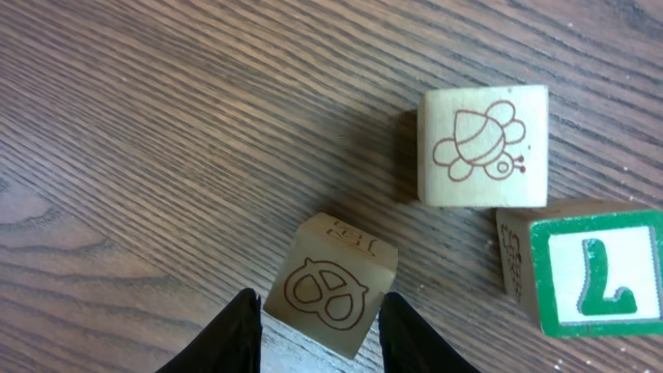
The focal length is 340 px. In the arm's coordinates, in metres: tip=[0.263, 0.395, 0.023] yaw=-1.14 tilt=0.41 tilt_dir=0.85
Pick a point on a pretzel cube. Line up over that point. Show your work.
Pretzel cube: at (330, 285)
Where the gripper would land: (327, 308)
Gap right in the picture ≈ 0.002 m
Gap up in the picture ≈ 0.009 m
Picture right, in the arm's axes = (cos(yaw), sin(yaw)) = (cos(-1.14), sin(-1.14)) = (0.418, -0.909)
Picture up, in the arm's axes = (-sin(yaw), cos(yaw)) = (0.909, 0.418)
Move = gap right × picture right + gap up × picture up = 0.002 × (0.418, -0.909) + 0.009 × (0.909, 0.418) = (0.009, 0.002) m
Target = tip + move = (0.263, 0.395) + (0.009, 0.002) = (0.272, 0.397) m
Distance to move = √(0.009² + 0.002²) = 0.009 m
Already lined up (within 0.02 m)? 0.009 < 0.02, so yes
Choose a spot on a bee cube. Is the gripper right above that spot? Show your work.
Bee cube: at (484, 123)
Where the gripper would land: (327, 308)
Gap right in the picture ≈ 0.040 m
Gap up in the picture ≈ 0.051 m
Picture right, in the arm's axes = (cos(yaw), sin(yaw)) = (cos(-1.14), sin(-1.14)) = (0.418, -0.909)
Picture up, in the arm's axes = (-sin(yaw), cos(yaw)) = (0.909, 0.418)
Move = gap right × picture right + gap up × picture up = 0.040 × (0.418, -0.909) + 0.051 × (0.909, 0.418) = (0.063, -0.015) m
Target = tip + move = (0.263, 0.395) + (0.063, -0.015) = (0.326, 0.380) m
Distance to move = √(0.063² + (-0.015)²) = 0.065 m
Lined up (within 0.02 m)? 0.065 ≥ 0.02, so no
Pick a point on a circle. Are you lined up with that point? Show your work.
Circle: at (503, 168)
Where the gripper would land: (327, 308)
Gap right in the picture ≈ 0.045 m
Gap up in the picture ≈ 0.040 m
Picture right, in the arm's axes = (cos(yaw), sin(yaw)) = (cos(-1.14), sin(-1.14)) = (0.418, -0.909)
Picture up, in the arm's axes = (-sin(yaw), cos(yaw)) = (0.909, 0.418)
Move = gap right × picture right + gap up × picture up = 0.045 × (0.418, -0.909) + 0.040 × (0.909, 0.418) = (0.055, -0.024) m
Target = tip + move = (0.263, 0.395) + (0.055, -0.024) = (0.318, 0.371) m
Distance to move = √(0.055² + (-0.024)²) = 0.060 m
Lined up (within 0.02 m)? 0.060 ≥ 0.02, so no
